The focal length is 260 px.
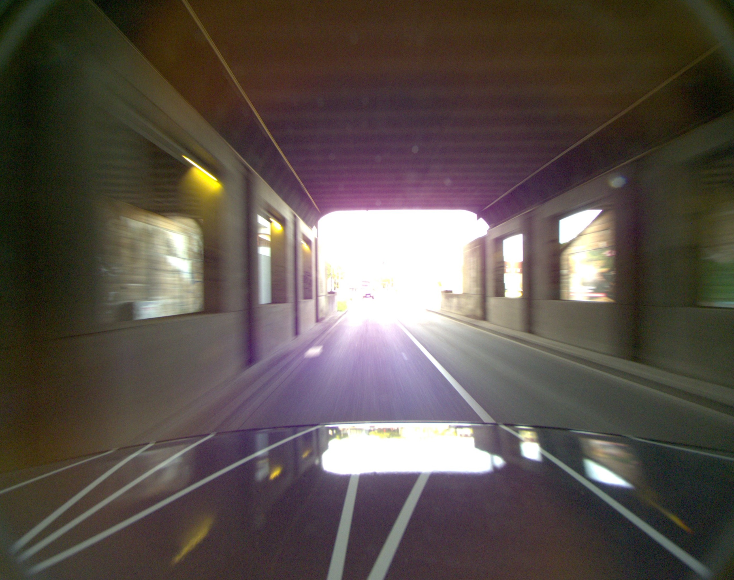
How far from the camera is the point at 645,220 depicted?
4.62 metres

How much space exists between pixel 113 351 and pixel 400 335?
7548 millimetres

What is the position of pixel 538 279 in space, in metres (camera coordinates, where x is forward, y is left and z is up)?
(7.73, -5.09, 0.41)

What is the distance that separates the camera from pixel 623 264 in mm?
4985

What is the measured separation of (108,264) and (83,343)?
0.68 meters

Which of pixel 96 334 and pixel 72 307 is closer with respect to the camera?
pixel 72 307

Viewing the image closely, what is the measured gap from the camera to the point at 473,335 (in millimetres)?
9051

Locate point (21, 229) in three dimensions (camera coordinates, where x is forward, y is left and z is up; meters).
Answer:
(1.78, 2.39, 0.43)

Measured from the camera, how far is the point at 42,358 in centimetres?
195

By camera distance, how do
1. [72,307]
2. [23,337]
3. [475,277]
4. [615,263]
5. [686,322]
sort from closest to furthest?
1. [23,337]
2. [72,307]
3. [686,322]
4. [615,263]
5. [475,277]

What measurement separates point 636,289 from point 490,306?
5.77 meters

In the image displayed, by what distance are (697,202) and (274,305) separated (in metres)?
8.40

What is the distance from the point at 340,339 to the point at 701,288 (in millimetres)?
7991

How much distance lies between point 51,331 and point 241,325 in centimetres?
294

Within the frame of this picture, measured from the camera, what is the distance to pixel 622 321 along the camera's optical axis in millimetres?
5029

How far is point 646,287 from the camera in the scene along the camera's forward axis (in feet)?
15.2

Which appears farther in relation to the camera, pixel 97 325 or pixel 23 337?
pixel 97 325

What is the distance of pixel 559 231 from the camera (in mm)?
6970

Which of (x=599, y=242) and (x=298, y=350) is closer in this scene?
(x=298, y=350)

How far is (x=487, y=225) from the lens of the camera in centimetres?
1077

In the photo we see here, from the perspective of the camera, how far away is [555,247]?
6992mm

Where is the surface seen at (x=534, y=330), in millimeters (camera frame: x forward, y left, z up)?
(7920, -5115, -1160)

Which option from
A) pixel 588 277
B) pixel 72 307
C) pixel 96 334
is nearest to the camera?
pixel 72 307
